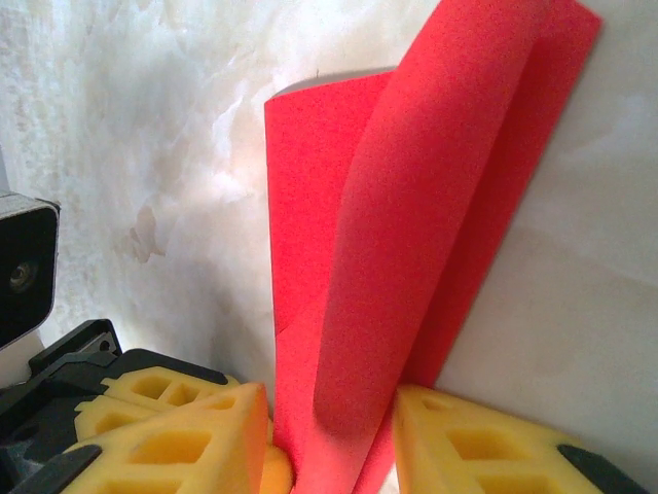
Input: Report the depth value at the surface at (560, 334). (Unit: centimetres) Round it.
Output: Around 7 cm.
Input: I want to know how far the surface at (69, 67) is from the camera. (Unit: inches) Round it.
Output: Around 10 in.
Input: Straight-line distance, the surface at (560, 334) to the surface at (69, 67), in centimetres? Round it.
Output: Around 31 cm.
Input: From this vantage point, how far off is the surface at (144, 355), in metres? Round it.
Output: Around 0.15 m.
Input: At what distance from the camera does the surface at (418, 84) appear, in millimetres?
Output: Around 66 mm.
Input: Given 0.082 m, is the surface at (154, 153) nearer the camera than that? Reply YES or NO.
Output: NO.
